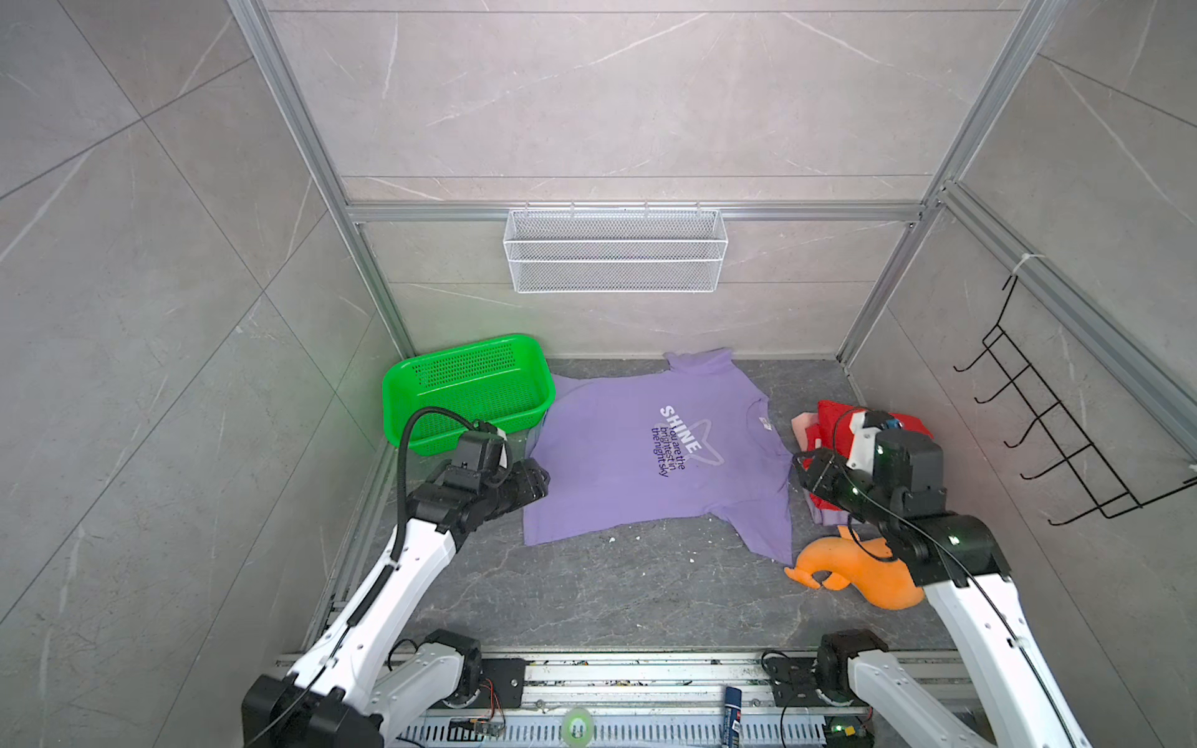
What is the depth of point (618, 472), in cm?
101.1
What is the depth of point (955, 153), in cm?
84.6
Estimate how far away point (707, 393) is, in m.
1.174
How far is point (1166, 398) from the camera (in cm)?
53.1
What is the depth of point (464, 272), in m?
1.059
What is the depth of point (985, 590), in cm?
44.0
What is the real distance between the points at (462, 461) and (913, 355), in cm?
97.6
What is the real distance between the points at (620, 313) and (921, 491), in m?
0.788
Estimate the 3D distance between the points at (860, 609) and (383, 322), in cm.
120.2
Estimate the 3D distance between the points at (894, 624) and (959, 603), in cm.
45.7
